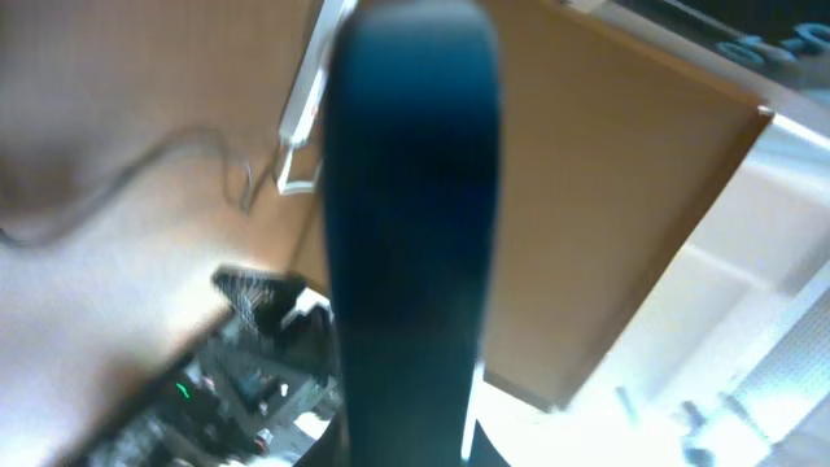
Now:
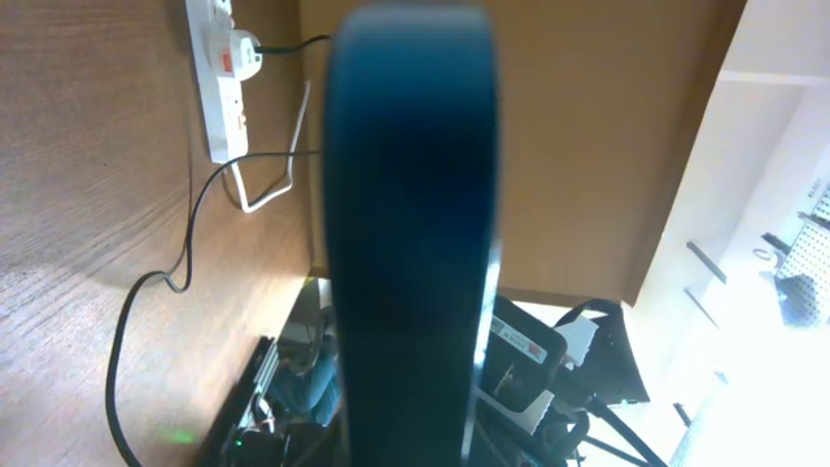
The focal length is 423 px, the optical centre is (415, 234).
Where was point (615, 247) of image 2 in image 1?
[565, 349]
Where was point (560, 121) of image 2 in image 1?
[557, 222]
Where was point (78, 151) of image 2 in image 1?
[215, 74]
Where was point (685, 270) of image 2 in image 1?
[609, 410]
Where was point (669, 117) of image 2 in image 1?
[644, 253]
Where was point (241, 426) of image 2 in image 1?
[189, 372]
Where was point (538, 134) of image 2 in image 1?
[535, 226]
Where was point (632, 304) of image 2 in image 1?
[562, 408]
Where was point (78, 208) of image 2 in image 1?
[193, 116]
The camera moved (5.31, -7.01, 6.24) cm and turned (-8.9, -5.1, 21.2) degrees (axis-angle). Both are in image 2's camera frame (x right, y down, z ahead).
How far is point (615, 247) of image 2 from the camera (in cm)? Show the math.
Match in image 1: (565, 349)
Lens distortion: small
Corrected for the turn = (565, 349) rotated by (8.9, 5.1, -21.2) degrees = (625, 216)
Parallax in y = 216 - 247 = -31 px
Pixels from centre = 216 - 234 = -18 px
Depth = (focal length * move down - pixels from centre * move ahead) / parallax = (423 * (-7.01) - (-18) * 6.24) / (-31) = (-2965.23 - (-112.32)) / (-31) = -2852.91 / (-31) = 92.0 cm
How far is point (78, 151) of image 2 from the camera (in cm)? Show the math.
Match in image 1: (215, 74)
Lens distortion: small
Corrected for the turn = (215, 74) rotated by (8.9, 5.1, -21.2) degrees = (192, 85)
Parallax in x = 192 - 78 = 114 px
Pixels from centre = 192 - 415 = -223 px
Depth = (focal length * move right - pixels from centre * move ahead) / parallax = (423 * 5.31 - (-223) * 6.24) / 114 = (2246.13 - (-1391.52)) / 114 = 3637.65 / 114 = 31.9 cm
